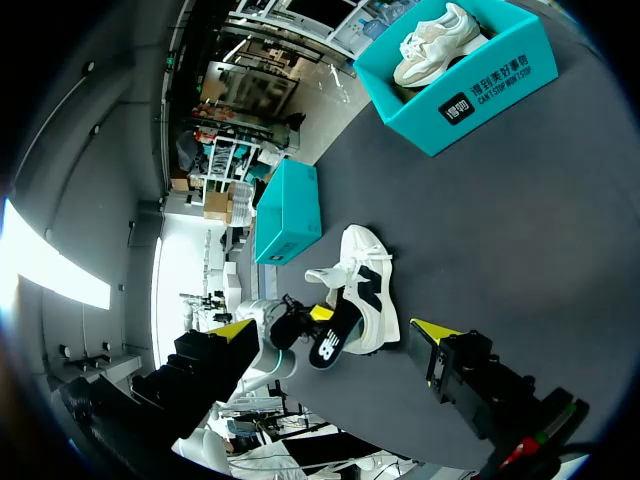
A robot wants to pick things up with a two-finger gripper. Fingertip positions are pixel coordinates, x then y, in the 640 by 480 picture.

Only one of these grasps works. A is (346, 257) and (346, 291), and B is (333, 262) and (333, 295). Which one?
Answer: B

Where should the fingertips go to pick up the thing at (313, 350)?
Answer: [[329, 262], [330, 307]]

